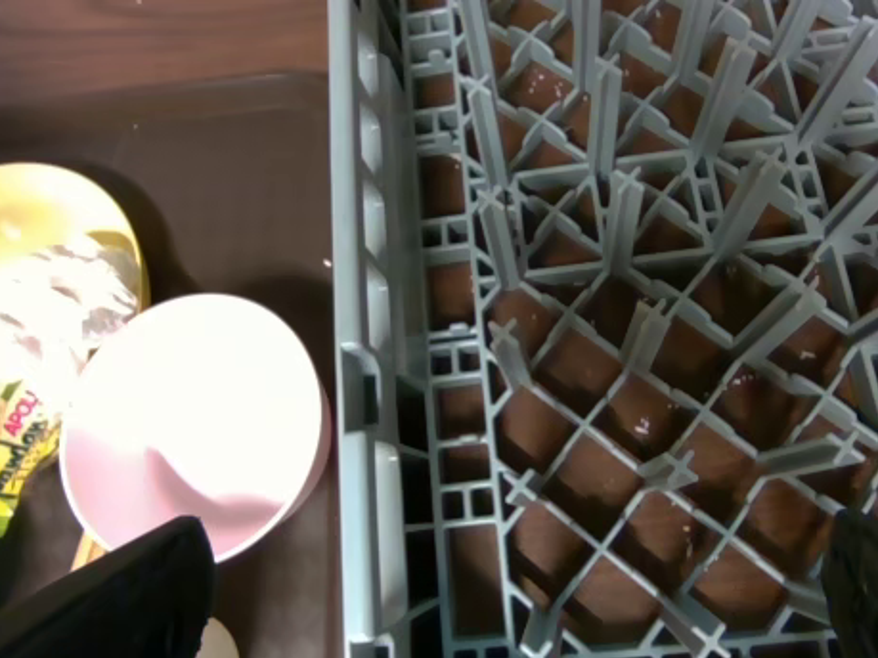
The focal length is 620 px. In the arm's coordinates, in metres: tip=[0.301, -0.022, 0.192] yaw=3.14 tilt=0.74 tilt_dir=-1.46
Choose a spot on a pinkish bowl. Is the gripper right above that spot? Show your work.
Pinkish bowl: at (197, 419)
Going straight down, the gripper lands at: (550, 550)
Error right in the image ≈ -0.172 m
Error up in the image ≈ 0.060 m
Image right, in the arm's axes = (cos(yaw), sin(yaw)) = (cos(3.14), sin(3.14)) = (-1.000, 0.002)
Image up, in the arm's axes = (-sin(yaw), cos(yaw)) = (-0.002, -1.000)
Move = error right × image right + error up × image up = -0.172 × (-1.000, 0.002) + 0.060 × (-0.002, -1.000) = (0.172, -0.060) m
New position = tip + move = (0.301, -0.022) + (0.172, -0.060) = (0.473, -0.082) m
Length of the move = √(0.172² + (-0.060)²) = 0.182 m
Lined up (within 0.02 m)? 0.182 ≥ 0.02, so no
